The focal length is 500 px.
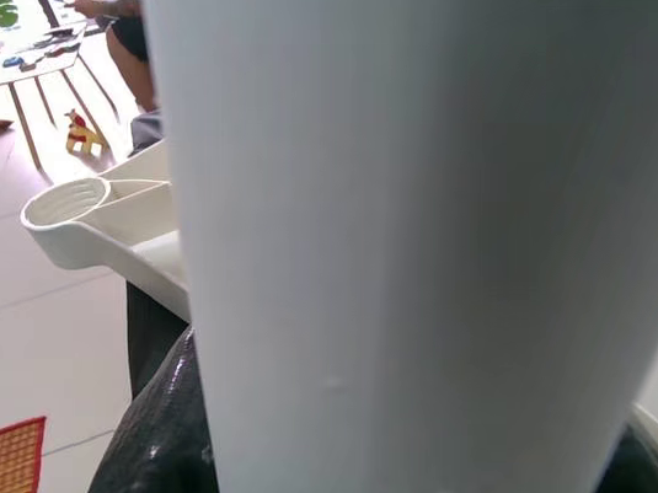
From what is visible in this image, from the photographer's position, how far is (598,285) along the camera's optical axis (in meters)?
0.050

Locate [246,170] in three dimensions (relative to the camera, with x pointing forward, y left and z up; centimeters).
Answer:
(5.0, 0.8, 0.8)

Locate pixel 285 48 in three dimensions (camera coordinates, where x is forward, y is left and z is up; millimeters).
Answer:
(45, 4, 18)

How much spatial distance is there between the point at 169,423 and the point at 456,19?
0.055m

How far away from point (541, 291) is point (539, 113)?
17mm

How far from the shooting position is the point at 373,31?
4.3cm

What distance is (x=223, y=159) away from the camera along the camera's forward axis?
0.051 metres

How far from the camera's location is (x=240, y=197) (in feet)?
0.168

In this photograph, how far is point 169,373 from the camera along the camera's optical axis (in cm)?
6.8

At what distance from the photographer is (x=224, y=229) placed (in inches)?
2.10

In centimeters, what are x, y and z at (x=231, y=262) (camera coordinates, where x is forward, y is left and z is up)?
(5.4, 1.1, -0.2)

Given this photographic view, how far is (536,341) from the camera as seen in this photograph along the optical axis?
5.2 cm

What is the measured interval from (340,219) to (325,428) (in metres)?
0.025

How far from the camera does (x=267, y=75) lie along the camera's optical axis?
4.6 centimetres

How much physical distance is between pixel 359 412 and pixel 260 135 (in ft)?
0.104

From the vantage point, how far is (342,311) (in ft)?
0.170
